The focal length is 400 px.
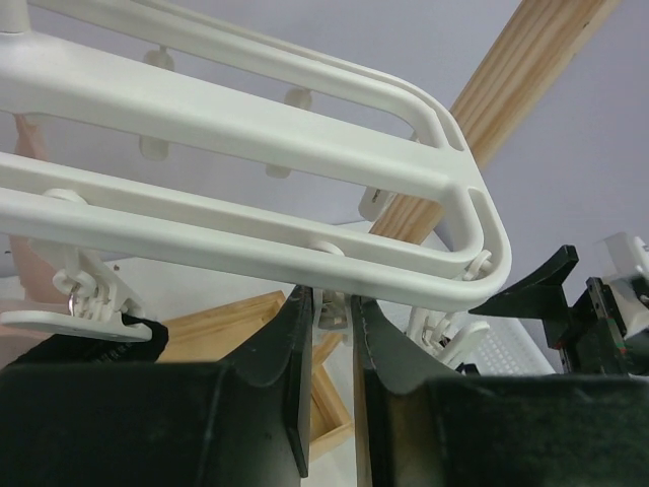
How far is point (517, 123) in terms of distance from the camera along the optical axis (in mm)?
280

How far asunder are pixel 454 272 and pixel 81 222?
0.11 meters

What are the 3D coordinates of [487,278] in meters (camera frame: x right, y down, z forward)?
(0.052, 0.011, 0.131)

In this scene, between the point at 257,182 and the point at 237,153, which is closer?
the point at 237,153

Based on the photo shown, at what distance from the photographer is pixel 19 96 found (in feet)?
0.39

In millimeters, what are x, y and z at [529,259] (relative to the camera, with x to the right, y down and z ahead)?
(431, 32, 848)

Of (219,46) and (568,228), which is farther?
(568,228)

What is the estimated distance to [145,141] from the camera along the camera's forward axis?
0.14 metres

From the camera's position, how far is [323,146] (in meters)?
0.14

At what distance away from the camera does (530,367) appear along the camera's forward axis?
794 mm

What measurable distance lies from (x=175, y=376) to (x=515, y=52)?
29.7 centimetres

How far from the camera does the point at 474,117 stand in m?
0.29

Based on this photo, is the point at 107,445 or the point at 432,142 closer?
the point at 107,445

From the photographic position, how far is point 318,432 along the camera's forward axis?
21.31 inches

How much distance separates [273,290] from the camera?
27.10 inches

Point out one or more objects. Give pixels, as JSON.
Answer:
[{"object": "hanger", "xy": [243, 112]}]

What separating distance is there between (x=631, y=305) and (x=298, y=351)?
31.2 centimetres

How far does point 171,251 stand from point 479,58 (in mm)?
728
